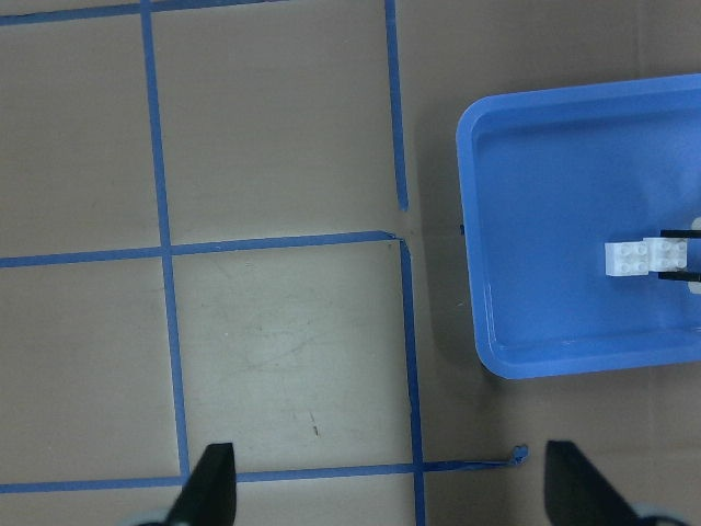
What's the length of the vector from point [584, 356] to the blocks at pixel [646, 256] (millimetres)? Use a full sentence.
Between point [584, 356] and the blocks at pixel [646, 256], the distance is 112 mm.
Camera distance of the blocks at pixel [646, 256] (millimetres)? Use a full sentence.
From the viewpoint of this photo, the blocks at pixel [646, 256] is 480 mm away.
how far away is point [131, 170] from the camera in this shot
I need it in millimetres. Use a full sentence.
Point [131, 170] has a depth from the camera of 512 mm.
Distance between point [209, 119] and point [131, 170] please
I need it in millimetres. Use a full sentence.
As the crow flies, point [209, 119] to point [131, 170] is 94 mm.
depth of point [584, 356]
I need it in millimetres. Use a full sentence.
The distance between the lens and point [584, 356] is 482 mm.
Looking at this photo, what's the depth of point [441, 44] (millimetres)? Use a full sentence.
The depth of point [441, 44] is 496 mm.
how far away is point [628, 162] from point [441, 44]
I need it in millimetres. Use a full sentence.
Measured in 3D, the distance from point [441, 44] to point [628, 162] is 216 mm.
